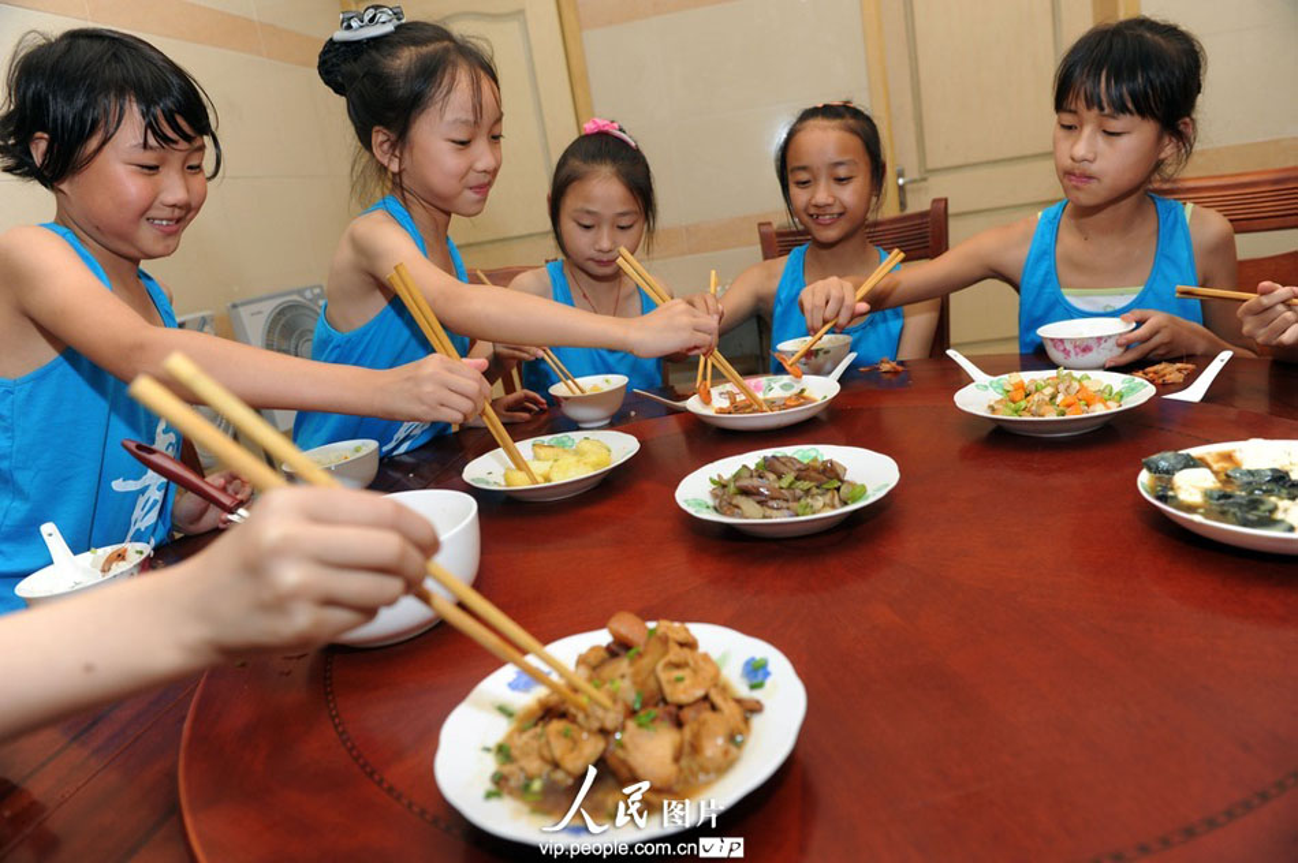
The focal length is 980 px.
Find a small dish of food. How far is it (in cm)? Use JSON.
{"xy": [630, 746], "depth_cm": 51.6}
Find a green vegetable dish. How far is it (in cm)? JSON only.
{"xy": [784, 489], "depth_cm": 81.5}
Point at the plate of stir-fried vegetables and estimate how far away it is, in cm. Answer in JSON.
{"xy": [1054, 400], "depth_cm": 96.1}
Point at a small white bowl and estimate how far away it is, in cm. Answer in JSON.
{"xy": [448, 555], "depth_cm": 68.7}
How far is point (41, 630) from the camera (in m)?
0.447
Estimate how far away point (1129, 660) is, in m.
0.567
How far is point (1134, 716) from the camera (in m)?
0.523
